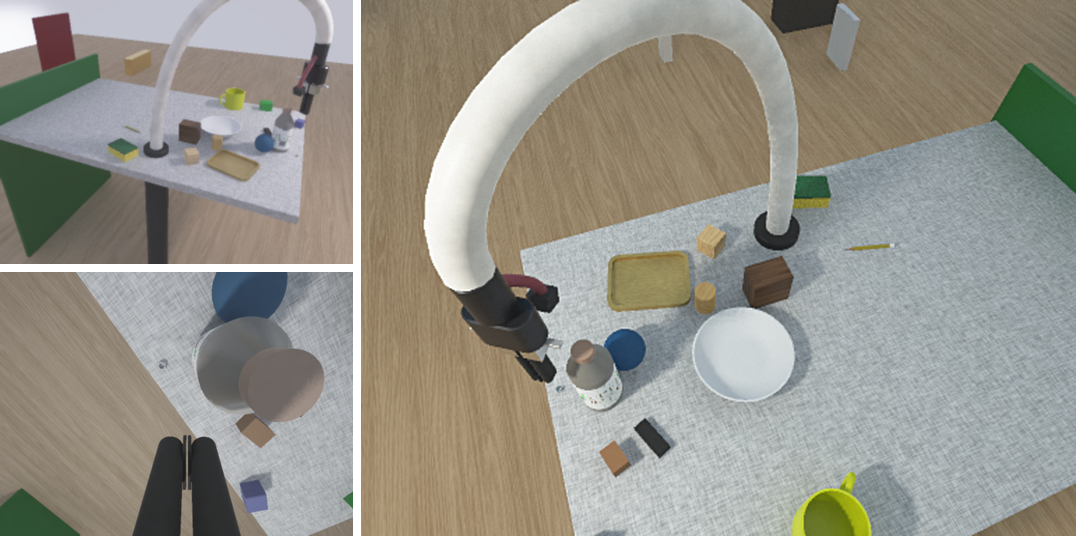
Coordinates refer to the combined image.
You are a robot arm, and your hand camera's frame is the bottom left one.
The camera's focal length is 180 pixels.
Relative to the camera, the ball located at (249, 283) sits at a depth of 13.4cm.
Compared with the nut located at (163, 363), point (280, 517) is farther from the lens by 8.4cm.
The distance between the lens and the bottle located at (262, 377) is 6.6cm.
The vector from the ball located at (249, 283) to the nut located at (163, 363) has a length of 11.9cm.
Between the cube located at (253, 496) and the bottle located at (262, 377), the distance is 24.8cm.
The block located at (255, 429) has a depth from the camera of 21.8cm.
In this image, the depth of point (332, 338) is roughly 20.2cm.
